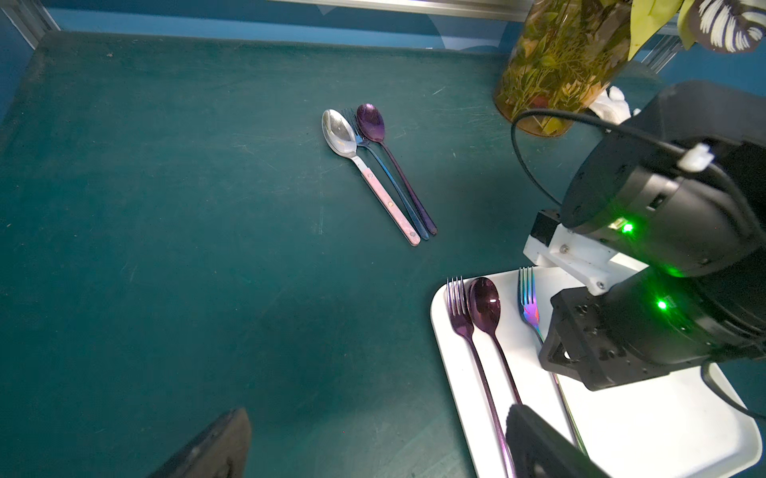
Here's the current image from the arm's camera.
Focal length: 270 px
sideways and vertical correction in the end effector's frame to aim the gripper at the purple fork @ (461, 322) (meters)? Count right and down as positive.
+0.085, +0.094
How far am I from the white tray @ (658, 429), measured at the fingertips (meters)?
0.344
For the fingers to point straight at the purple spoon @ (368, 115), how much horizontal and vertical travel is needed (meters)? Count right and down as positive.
-0.014, -0.082
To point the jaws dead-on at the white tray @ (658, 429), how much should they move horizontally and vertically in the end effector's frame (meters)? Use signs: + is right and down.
+0.278, +0.175
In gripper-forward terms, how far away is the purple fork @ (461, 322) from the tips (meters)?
0.153
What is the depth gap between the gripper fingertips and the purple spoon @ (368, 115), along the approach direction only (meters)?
0.343
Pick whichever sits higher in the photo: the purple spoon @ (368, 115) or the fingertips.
the purple spoon @ (368, 115)
